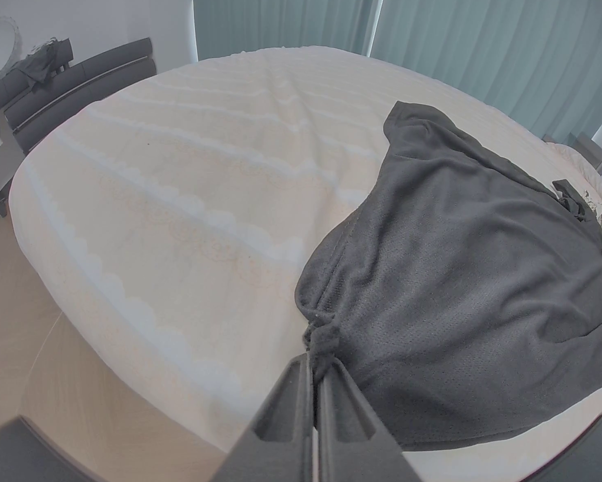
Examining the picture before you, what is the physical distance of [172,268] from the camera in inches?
4.52

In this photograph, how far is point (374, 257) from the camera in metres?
0.123

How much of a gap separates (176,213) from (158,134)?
0.152 metres

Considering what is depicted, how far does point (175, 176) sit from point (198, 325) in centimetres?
13.1

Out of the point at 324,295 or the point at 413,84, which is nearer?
the point at 324,295

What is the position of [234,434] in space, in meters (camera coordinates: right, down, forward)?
(-0.031, 0.086, 0.071)

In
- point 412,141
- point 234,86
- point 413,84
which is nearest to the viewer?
point 412,141

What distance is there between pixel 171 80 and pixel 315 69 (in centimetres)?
35.3

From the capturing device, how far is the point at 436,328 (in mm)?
94

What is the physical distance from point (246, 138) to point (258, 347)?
0.198 meters

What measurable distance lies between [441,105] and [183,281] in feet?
2.133

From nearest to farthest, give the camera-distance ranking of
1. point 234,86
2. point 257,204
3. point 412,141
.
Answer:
point 257,204 < point 412,141 < point 234,86

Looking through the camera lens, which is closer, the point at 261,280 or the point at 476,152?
the point at 261,280

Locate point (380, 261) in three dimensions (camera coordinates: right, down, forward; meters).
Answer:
(0.048, 0.012, 0.122)

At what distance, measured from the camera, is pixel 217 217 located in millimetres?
140

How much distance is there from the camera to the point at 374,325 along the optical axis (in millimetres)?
97

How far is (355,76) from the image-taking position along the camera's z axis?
1.539ft

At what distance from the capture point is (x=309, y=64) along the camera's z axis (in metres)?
0.509

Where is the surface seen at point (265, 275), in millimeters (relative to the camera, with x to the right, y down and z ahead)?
(-20, 19, 118)

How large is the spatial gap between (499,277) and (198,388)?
0.664 ft

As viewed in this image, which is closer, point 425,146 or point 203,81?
point 425,146

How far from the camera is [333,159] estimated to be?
192 millimetres

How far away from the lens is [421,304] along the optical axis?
0.104 m
